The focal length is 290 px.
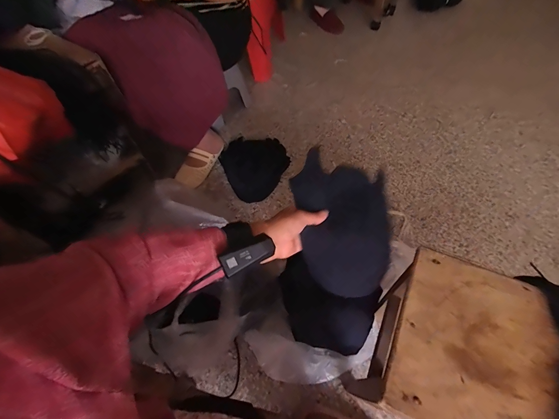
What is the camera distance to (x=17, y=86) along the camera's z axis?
0.517 meters

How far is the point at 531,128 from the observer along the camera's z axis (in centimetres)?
113.1

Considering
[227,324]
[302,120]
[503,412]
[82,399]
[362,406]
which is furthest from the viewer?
[302,120]

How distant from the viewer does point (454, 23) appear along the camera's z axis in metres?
1.548

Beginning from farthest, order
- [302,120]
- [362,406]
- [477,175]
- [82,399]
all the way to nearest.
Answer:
[302,120]
[477,175]
[362,406]
[82,399]

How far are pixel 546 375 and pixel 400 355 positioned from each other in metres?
0.167

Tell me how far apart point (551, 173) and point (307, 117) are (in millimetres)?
885

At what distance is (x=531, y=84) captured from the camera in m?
1.254

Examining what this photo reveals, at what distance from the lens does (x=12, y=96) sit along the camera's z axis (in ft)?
1.705

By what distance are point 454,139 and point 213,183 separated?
907 mm

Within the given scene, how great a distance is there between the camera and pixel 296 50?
158.0cm

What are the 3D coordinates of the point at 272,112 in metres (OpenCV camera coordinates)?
(-0.028, -0.390, 1.186)

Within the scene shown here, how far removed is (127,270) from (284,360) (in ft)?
1.563

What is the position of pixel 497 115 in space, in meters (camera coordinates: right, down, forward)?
(0.879, -0.378, 1.183)

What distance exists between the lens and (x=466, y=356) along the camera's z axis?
36.5cm

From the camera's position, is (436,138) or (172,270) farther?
(436,138)

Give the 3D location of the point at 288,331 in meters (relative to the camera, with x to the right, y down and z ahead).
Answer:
(0.022, 0.306, 0.737)

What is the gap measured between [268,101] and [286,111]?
0.302 ft

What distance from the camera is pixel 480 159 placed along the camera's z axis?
105.7cm

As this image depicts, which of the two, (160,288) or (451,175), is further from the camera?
(451,175)

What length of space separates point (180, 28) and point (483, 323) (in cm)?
94.1

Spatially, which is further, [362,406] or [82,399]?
[362,406]

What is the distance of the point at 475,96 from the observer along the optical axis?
1.238 metres
